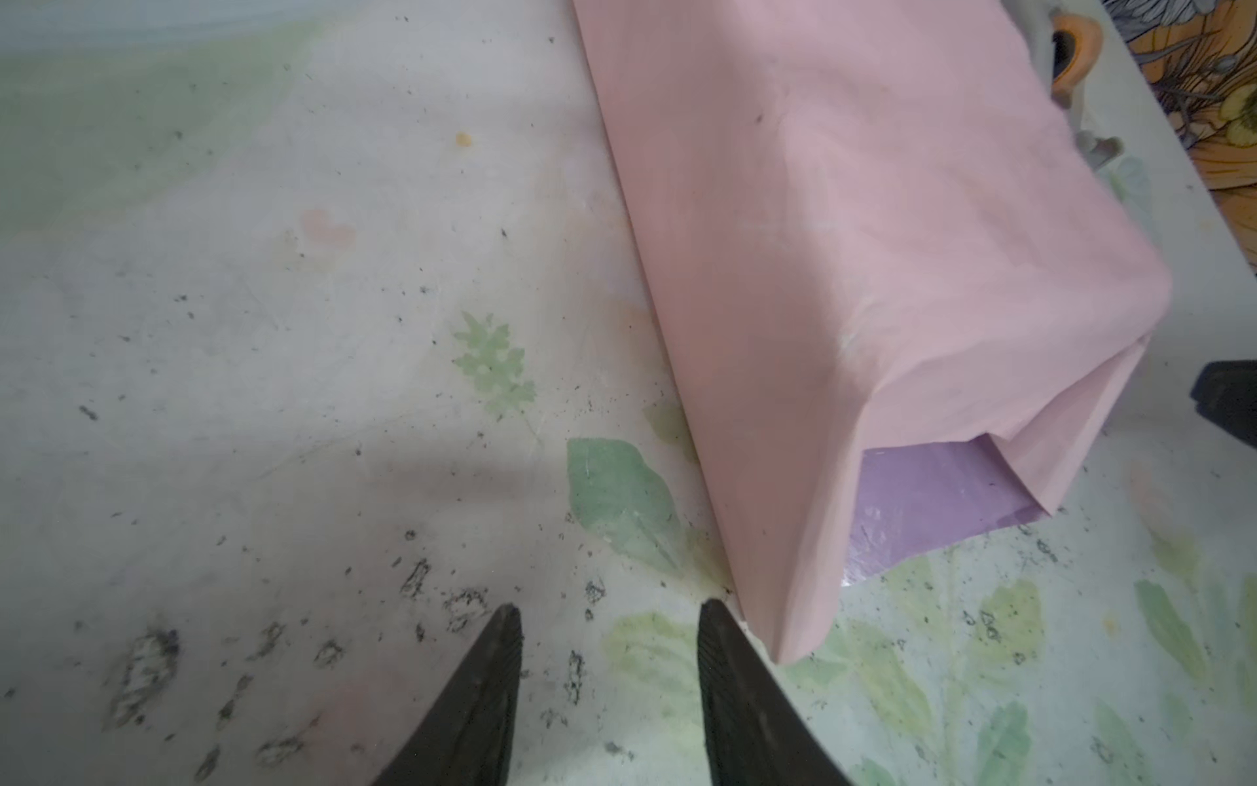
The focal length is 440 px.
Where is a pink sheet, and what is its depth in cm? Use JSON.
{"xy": [905, 280], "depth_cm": 9.8}
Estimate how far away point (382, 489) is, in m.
0.126
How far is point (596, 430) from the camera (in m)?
0.152
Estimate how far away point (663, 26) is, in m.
0.137
